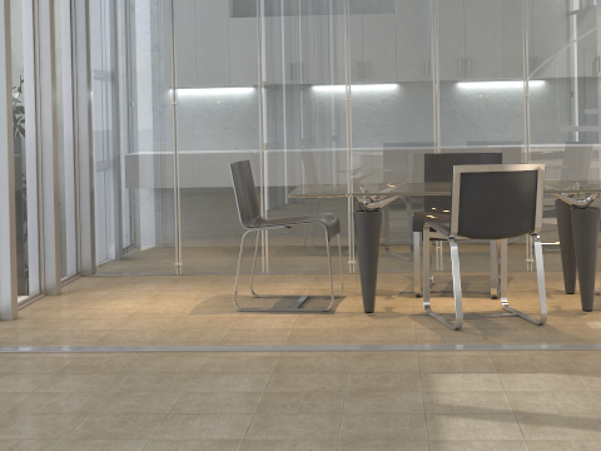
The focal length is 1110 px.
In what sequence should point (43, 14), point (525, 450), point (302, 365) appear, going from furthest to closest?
1. point (43, 14)
2. point (302, 365)
3. point (525, 450)

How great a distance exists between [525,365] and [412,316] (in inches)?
54.4

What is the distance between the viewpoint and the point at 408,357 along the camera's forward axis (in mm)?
5604

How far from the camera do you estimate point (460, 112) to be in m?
8.34

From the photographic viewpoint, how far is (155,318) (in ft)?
22.3

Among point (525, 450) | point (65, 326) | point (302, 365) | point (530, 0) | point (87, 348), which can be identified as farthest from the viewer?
point (530, 0)

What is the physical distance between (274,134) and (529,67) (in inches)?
78.0

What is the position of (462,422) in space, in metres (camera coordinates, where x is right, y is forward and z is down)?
(0.64, 4.44, 0.77)

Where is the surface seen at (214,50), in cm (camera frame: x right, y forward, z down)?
(-66, 842, -134)

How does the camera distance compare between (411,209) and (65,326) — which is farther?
(411,209)

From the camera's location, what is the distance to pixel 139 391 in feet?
16.6

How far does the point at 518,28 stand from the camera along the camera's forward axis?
8.20 m

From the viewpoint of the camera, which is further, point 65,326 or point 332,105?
point 332,105

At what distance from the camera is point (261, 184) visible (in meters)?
8.53

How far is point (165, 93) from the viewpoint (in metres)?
8.46

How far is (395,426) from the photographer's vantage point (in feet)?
14.5

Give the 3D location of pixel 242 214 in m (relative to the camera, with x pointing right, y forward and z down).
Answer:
(-0.36, 6.96, -0.07)

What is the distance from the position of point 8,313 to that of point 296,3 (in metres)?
3.20

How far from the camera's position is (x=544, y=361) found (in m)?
5.46

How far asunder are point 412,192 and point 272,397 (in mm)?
2143

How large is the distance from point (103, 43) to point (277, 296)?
255 cm

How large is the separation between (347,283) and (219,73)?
6.21ft

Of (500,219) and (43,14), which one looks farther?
(43,14)
